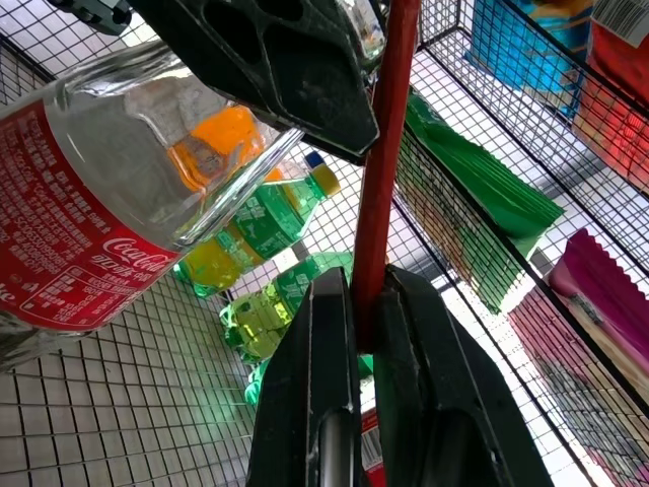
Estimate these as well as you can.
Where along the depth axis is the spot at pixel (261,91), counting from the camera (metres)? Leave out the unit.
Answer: 0.069
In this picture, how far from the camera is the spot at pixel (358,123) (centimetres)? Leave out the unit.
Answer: 7.4
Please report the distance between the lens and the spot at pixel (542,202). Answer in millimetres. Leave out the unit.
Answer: 178
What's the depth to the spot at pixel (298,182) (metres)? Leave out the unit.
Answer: 0.353
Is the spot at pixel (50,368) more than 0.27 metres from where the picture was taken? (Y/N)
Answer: N.
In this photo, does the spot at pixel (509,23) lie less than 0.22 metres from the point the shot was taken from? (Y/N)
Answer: N.
